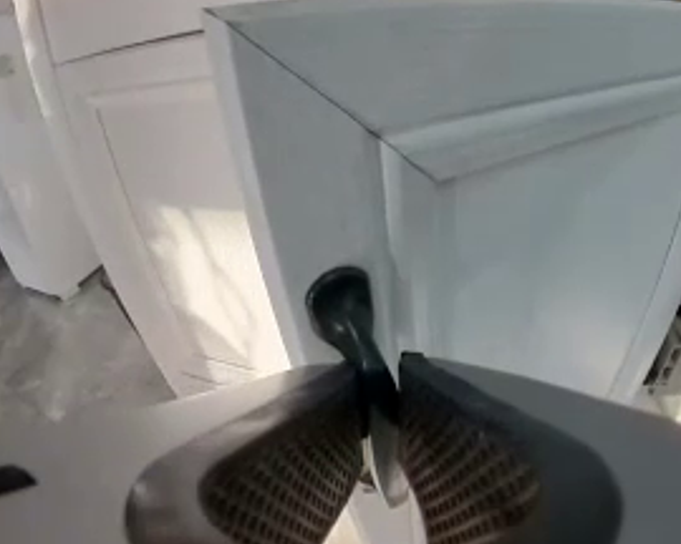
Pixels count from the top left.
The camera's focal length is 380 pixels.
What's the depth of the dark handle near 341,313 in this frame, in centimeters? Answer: Looks like 11.0 cm.
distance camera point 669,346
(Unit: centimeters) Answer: I'd estimate 29.5 cm.
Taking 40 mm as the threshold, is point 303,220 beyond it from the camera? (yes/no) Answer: yes
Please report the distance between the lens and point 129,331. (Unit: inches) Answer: Somewhere near 36.6 in.
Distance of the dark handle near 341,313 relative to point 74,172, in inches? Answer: 16.3 in
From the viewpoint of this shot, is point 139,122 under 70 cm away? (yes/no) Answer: yes
